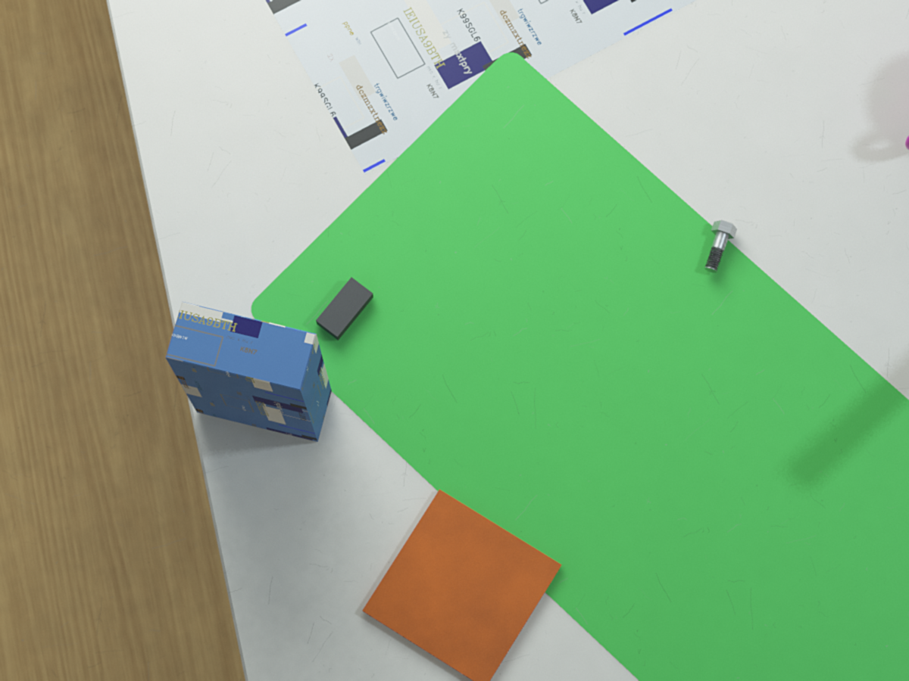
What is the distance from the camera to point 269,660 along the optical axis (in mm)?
1530

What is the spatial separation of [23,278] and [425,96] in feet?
2.94

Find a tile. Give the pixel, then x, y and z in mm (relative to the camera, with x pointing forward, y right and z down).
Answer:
[462,588], at (1536, 6, 177)

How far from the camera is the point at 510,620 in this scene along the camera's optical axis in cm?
153.0

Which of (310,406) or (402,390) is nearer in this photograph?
(310,406)

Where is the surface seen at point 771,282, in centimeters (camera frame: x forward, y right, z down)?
(159.5, 23.4, -4.3)

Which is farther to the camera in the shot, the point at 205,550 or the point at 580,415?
the point at 205,550

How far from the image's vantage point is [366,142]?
5.326ft

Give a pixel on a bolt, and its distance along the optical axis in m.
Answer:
[719, 243], 1.589 m

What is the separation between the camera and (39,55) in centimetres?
245.9

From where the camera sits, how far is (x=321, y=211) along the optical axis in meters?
1.61

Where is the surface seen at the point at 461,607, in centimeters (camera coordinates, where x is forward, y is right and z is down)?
(153.2, 0.5, 19.0)

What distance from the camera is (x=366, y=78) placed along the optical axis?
5.367 feet

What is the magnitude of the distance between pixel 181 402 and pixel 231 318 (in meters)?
0.96

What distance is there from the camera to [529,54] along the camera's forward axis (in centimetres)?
164.0

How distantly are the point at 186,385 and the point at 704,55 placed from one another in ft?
1.56

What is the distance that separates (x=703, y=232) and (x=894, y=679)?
353 millimetres

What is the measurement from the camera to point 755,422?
5.149ft
